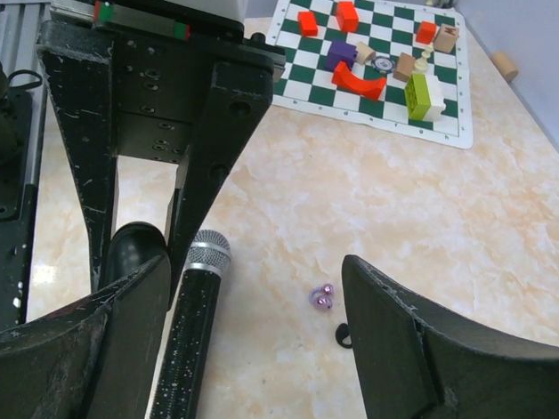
farther item, the surface at x=256, y=195 vs the surface at x=467, y=383: surface at x=256, y=195
spatial distance the surface at x=256, y=195 to the surface at x=44, y=173 (inches): 10.2
lens-to-surface at x=116, y=381 distance (inches): 3.6
dist the surface at x=116, y=381 to the surface at x=464, y=383 (inches): 3.0
the surface at x=464, y=383 depth estimate (inches): 2.5
closer to camera (the surface at x=44, y=173 vs the surface at x=383, y=148): surface at x=44, y=173
distance camera to the surface at x=528, y=171 (inches): 21.4
3D distance between the surface at x=467, y=383 and the surface at x=383, y=148 (inches): 19.7
